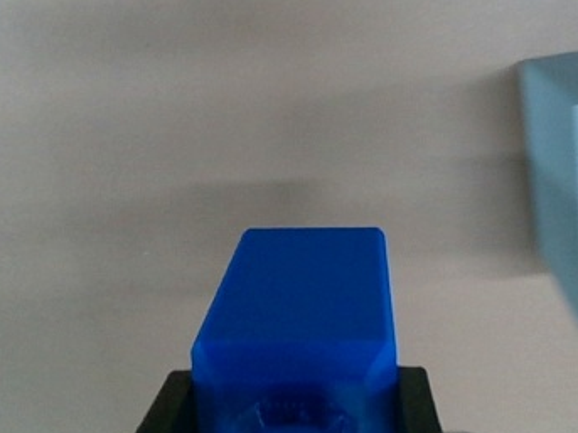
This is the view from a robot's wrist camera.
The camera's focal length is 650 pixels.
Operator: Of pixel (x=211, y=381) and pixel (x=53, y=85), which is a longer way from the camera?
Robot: Pixel (x=53, y=85).
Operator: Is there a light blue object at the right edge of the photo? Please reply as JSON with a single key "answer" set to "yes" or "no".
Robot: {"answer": "yes"}
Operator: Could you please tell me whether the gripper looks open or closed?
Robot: I can't tell for certain, as the dark parts that may be its fingers are only partly visible at the bottom edge.
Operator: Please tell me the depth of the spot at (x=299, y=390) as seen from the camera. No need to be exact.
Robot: 15 centimeters.
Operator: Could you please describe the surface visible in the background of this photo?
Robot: It is a plain, light greyish-beige surface with soft shadows across it.
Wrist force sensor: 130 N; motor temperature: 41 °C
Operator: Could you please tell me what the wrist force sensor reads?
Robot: The wrist force sensor reads 130 N.
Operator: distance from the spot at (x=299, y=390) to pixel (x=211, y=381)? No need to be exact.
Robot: 2 centimeters.
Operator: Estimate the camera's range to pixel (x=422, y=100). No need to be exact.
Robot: 27 centimeters.
